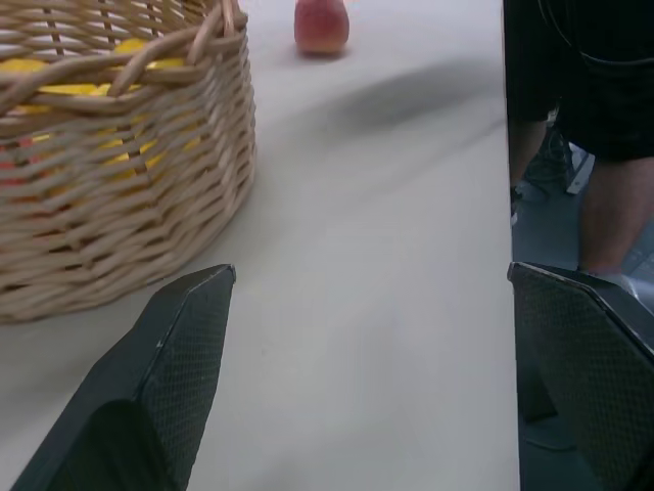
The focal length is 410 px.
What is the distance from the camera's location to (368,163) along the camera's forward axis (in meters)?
0.278

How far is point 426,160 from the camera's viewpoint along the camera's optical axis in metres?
0.285

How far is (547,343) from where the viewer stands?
0.086 meters

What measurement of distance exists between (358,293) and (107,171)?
0.120 meters

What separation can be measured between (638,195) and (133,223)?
3.411ft

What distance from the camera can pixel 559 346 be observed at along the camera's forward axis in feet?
0.267

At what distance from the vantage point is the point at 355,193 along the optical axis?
253mm

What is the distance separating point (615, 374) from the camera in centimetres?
6.5

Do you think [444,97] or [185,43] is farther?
[444,97]

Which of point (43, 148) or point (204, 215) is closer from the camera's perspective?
point (43, 148)

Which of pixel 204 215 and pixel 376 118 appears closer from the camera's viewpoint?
pixel 204 215

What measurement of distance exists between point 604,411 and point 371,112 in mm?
299

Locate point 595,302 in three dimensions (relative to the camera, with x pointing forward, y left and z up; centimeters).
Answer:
(7.1, -4.8, -1.0)

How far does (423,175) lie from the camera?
0.893ft

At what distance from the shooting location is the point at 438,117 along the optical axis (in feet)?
1.088

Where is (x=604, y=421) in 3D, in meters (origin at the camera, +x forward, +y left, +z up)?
(0.068, -0.048, -0.030)

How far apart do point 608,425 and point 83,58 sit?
0.156m
